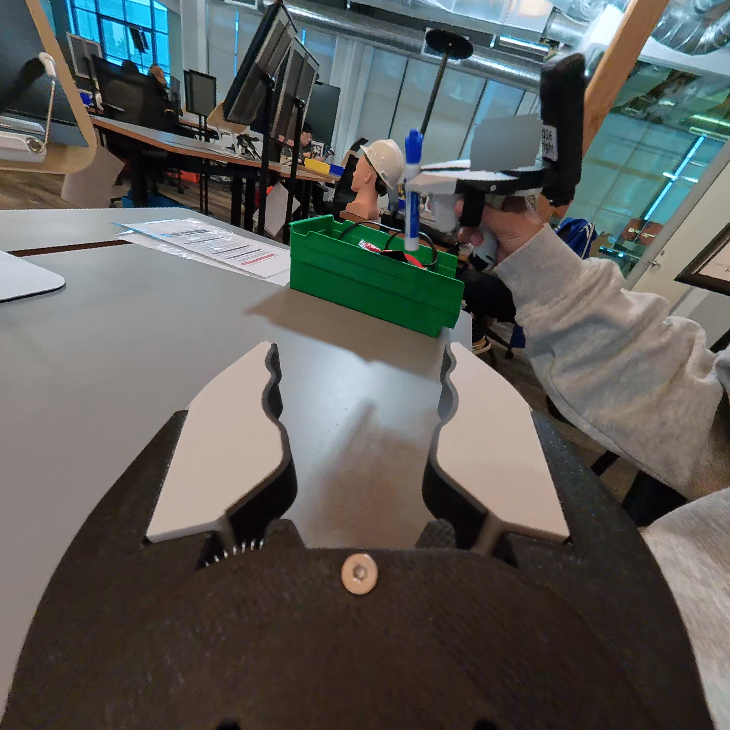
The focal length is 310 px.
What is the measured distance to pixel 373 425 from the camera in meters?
0.298

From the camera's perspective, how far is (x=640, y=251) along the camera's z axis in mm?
3768

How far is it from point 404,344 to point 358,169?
5.204ft

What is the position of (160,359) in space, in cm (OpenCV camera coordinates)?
(-19.7, -0.6, 29.5)

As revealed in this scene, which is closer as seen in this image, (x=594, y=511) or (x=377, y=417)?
(x=594, y=511)

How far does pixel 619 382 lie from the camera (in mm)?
355

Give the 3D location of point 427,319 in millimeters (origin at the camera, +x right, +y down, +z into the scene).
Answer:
(100, -74, 494)

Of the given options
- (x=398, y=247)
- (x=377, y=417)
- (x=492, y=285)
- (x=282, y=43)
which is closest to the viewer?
(x=377, y=417)

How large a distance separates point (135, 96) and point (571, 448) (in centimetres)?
416.8

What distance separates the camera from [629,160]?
4.563 metres

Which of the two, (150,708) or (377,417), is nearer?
(150,708)

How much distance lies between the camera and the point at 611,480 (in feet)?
4.294

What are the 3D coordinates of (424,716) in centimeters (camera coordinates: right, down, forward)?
(0.7, 4.3, 3.7)

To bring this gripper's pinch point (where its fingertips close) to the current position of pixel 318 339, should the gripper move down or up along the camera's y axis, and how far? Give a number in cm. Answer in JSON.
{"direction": "up", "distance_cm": 2.4}

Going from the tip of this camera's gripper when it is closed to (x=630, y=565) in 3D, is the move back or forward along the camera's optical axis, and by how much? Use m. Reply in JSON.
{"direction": "back", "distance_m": 0.090}

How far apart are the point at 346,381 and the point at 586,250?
1876 millimetres

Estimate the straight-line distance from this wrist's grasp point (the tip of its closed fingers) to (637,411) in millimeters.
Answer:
378

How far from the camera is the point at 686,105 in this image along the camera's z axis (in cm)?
366.9

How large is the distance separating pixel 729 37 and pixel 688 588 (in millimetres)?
4267

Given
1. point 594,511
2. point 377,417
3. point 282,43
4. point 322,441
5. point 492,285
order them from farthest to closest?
point 492,285 → point 282,43 → point 377,417 → point 322,441 → point 594,511

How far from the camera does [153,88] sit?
2.881m

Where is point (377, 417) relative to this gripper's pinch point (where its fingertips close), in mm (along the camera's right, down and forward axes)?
(14, 63, 165)

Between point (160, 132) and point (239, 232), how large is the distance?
8.011ft

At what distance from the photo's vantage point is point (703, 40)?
246.6 cm

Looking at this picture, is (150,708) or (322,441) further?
(322,441)

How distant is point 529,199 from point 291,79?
1260 millimetres

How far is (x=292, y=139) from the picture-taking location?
1.335m
